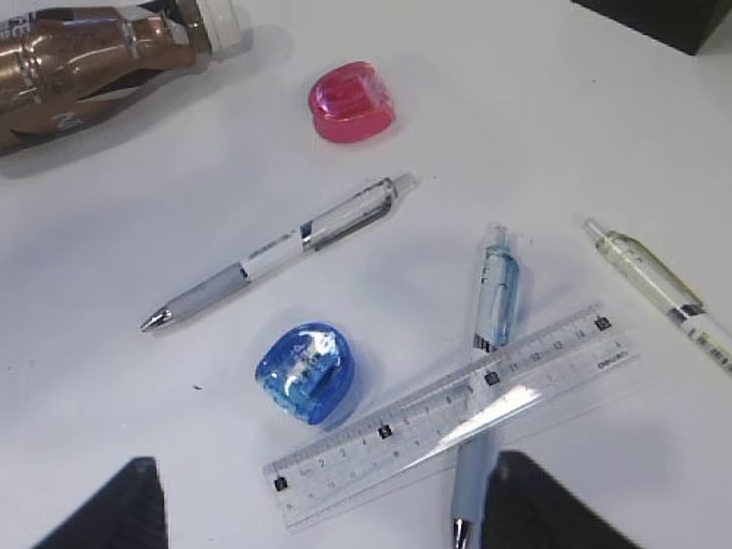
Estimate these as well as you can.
Comparing the silver pen at (278,252) with the pink sharpener at (353,103), the fingertips are nearer to the silver pen.
The blue pen at (495,305) is located 210 mm from the end effector's fingertips.
From the fingertips, the nearer of the blue sharpener at (306,372) and the pale pen at (699,331) is the blue sharpener.
